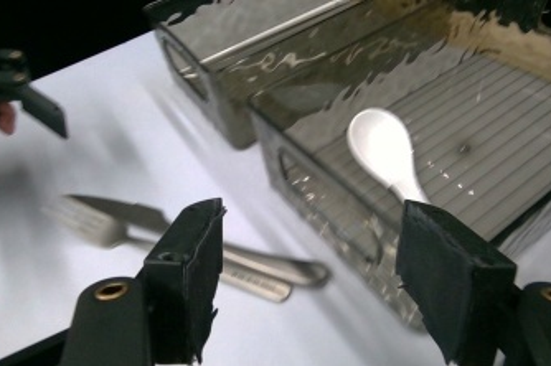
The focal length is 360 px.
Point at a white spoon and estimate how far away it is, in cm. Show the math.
Location: (378, 136)
Opposite edges: (361, 166), (412, 151)
Size in pixels = √((412 − 361)² + (166 − 151)²) = 53 px
Real size ≈ 3.8 cm
Distance from the camera = focal length × real size / size in pixels = 360 × 3.8 / 53 = 25.8 cm
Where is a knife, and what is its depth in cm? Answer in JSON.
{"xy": [301, 272], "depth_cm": 21.7}
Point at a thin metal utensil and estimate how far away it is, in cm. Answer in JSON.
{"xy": [96, 226], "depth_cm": 27.0}
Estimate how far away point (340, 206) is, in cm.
18.0
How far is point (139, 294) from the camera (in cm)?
6.5
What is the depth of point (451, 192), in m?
0.24
